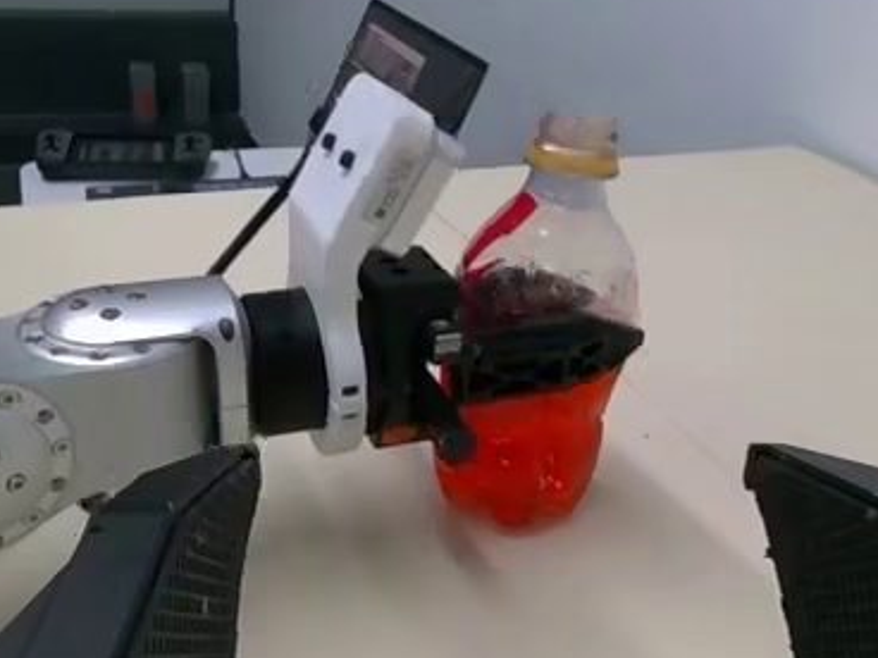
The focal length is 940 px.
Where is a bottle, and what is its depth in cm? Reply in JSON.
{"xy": [549, 253], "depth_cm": 31.5}
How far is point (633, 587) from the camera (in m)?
0.325
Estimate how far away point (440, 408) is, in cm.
30.9
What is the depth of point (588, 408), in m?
0.340
